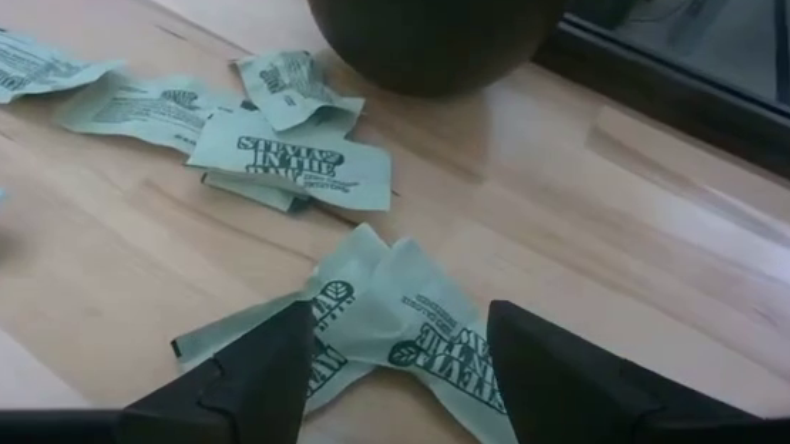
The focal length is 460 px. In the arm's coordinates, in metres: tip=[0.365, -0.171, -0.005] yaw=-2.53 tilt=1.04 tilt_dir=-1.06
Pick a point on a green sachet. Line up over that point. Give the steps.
Green sachet: at (3, 64)
Going straight down, the gripper lands at: (397, 326)
Gap right in the image: about -0.133 m
Gap up in the image: about 0.092 m
Image right, in the arm's axes = (cos(yaw), sin(yaw)) = (cos(-2.53), sin(-2.53)) = (-0.819, -0.574)
Image up, in the arm's axes = (-sin(yaw), cos(yaw)) = (0.574, -0.819)
Move = gap right * image right + gap up * image up = -0.133 * (-0.819, -0.574) + 0.092 * (0.574, -0.819) = (0.162, 0.001) m
New position = tip + move = (0.365, -0.171) + (0.162, 0.001) = (0.527, -0.170) m
Length of the move = sqrt(0.162^2 + 0.001^2) = 0.162 m
Already lined up (within 0.02 m)? 0.162 >= 0.02, so no
